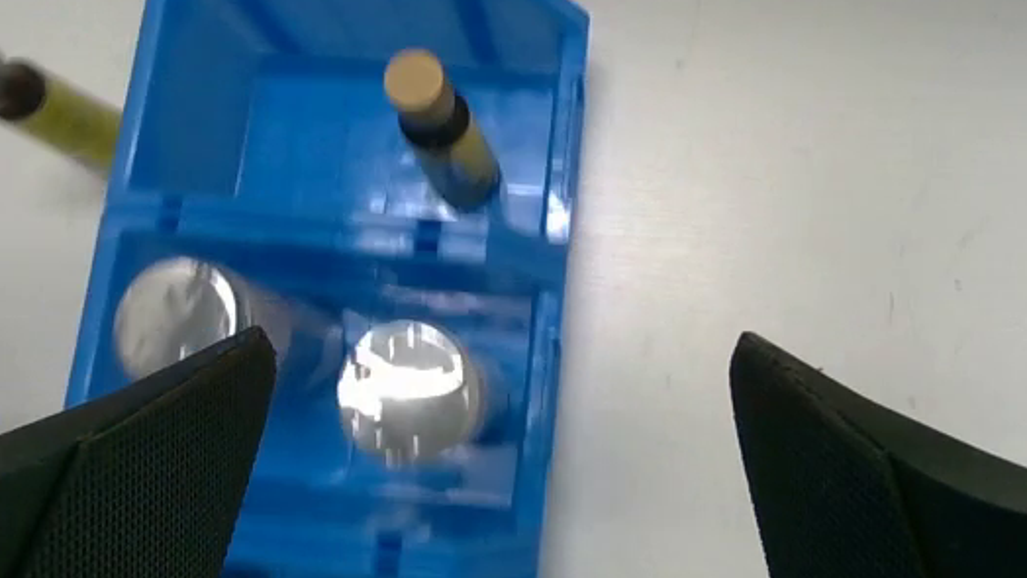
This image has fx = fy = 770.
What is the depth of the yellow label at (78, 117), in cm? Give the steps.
Actual size: about 3.5 cm
Edge pixels: (62, 149), (89, 97)
Apparent size = sqrt((89 - 62)^2 + (149 - 97)^2) = 59 px
Depth = focal length * actual size / apparent size = 770 * 3.5 / 59 = 45.7 cm
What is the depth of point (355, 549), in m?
0.351
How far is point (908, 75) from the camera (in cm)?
48.4
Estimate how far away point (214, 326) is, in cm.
33.3
